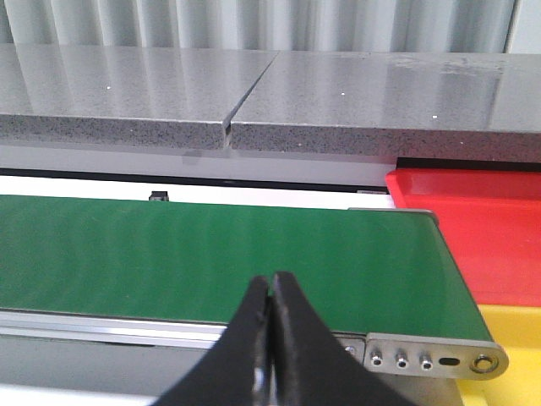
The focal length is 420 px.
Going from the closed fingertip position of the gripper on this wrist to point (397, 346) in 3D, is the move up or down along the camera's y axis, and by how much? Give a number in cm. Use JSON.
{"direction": "down", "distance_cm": 5.8}

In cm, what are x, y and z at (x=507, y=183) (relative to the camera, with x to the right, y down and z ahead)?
(30.3, -1.2, 53.1)

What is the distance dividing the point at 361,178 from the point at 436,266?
26.4 centimetres

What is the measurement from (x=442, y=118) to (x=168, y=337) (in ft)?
1.44

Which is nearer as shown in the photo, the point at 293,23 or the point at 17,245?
the point at 17,245

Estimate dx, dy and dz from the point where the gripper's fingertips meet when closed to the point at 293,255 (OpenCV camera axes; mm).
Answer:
(17, 16, 203)

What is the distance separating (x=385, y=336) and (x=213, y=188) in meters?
0.37

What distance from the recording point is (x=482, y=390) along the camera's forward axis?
26.0 cm

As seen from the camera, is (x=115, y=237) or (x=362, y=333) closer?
(x=362, y=333)

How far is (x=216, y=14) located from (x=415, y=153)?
2.457 ft

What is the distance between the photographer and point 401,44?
1.06 m

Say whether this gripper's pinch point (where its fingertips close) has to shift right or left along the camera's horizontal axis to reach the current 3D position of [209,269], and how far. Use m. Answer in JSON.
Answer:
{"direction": "left", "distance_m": 0.046}

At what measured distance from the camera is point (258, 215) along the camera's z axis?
373 mm

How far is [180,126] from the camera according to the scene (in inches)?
21.09

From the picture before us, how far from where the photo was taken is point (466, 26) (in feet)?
3.37

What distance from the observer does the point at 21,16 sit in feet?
3.73

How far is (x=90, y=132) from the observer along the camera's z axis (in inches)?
21.94

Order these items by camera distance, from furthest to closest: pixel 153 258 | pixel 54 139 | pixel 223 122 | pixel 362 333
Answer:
pixel 54 139, pixel 223 122, pixel 153 258, pixel 362 333

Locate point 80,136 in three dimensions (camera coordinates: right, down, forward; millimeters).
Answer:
(-251, -76, 562)

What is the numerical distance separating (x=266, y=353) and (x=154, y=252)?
10.18 inches

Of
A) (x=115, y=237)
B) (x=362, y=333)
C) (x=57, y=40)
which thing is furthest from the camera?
(x=57, y=40)

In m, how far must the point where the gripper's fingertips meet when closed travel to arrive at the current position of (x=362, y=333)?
0.15

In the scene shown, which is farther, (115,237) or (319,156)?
(319,156)

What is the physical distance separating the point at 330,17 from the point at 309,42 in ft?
0.27

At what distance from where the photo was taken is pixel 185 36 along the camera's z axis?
1.09 metres

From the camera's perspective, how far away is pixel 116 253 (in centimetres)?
32.3

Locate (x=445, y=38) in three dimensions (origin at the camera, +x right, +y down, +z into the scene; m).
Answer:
(0.433, -0.376, 1.021)
